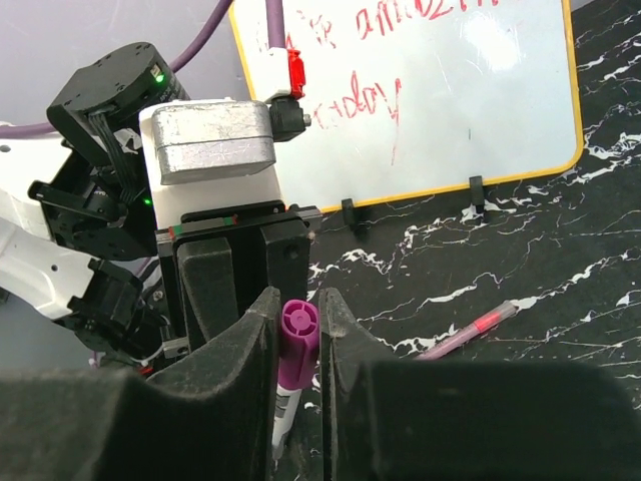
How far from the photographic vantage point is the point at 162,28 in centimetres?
57.5

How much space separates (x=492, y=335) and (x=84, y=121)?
362 mm

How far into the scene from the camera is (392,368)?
0.112 feet

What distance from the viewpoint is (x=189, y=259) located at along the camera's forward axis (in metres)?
0.179

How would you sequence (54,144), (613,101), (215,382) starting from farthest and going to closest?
(613,101) > (54,144) > (215,382)

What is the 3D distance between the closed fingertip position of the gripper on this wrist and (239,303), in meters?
0.074

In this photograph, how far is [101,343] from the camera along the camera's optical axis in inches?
18.76

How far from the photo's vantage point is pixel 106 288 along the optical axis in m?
0.467

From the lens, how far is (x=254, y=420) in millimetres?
81

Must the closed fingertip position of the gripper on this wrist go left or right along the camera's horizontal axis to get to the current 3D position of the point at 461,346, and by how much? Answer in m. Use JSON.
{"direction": "right", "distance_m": 0.138}

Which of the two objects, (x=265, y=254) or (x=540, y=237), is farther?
(x=540, y=237)

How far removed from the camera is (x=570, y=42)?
0.399 meters

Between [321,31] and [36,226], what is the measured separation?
1.147ft

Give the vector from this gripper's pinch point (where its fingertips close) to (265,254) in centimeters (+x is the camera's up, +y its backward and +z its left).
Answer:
(1.3, -4.6, 1.8)

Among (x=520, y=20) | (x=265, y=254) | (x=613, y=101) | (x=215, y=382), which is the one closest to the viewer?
(x=215, y=382)

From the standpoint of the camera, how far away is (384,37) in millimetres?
460

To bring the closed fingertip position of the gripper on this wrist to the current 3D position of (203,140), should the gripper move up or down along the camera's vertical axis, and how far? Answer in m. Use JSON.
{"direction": "up", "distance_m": 0.054}

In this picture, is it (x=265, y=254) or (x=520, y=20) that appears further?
(x=520, y=20)

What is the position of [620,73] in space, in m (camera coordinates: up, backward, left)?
(0.197, -0.509, -0.356)

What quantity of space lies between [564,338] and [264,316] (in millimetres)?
349

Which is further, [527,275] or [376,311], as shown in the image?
[376,311]

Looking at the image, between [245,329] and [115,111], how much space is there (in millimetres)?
158

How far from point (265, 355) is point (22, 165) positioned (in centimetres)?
27.1

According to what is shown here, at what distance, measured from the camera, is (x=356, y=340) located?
0.309 feet

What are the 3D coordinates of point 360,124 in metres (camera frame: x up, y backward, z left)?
(0.133, -0.500, -0.046)

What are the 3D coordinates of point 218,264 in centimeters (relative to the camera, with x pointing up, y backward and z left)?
(-1.0, -18.5, 4.3)

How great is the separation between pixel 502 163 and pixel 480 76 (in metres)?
0.092
